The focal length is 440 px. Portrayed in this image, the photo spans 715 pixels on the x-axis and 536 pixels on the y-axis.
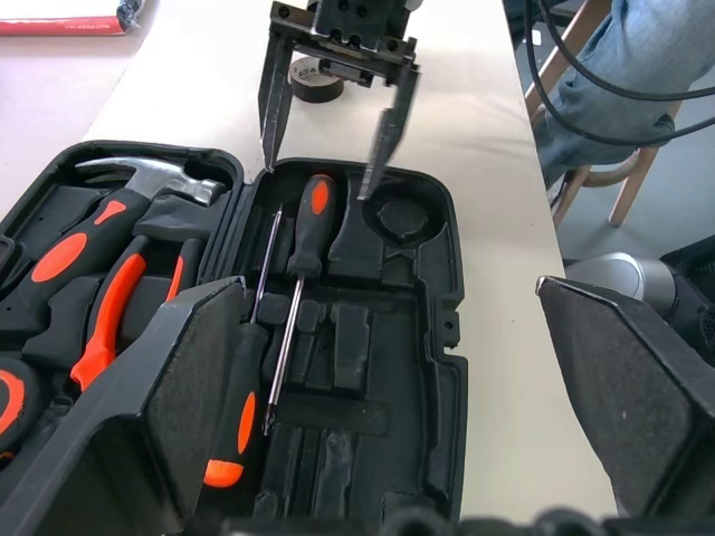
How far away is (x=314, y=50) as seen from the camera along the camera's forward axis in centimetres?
24.2

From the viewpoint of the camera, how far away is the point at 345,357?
234mm

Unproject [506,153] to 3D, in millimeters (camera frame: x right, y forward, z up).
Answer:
(118, 346, 93)

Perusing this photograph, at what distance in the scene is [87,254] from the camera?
0.859 feet

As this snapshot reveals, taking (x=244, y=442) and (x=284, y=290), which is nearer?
(x=244, y=442)

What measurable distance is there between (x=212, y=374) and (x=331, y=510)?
144 millimetres

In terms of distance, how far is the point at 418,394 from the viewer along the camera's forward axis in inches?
9.32

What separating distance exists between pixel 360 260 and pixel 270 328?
0.067 metres

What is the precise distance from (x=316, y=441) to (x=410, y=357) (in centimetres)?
7.0

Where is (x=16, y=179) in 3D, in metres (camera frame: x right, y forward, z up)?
(-0.252, 0.320, 0.068)

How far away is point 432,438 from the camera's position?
0.217 m

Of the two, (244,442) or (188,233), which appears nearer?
(244,442)

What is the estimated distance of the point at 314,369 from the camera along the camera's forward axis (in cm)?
23.7

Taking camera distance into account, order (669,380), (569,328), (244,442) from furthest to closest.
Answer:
(244,442), (569,328), (669,380)

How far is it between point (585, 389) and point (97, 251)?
0.273m

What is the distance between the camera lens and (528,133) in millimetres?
361

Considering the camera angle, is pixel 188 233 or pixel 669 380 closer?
pixel 669 380

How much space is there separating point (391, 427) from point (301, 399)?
49mm

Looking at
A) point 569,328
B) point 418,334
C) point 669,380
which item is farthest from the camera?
point 418,334

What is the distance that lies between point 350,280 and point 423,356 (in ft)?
0.210

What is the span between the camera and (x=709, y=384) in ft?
0.197

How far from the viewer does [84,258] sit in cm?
26.0

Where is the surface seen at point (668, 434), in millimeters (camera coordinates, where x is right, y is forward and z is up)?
(45, 62, -24)
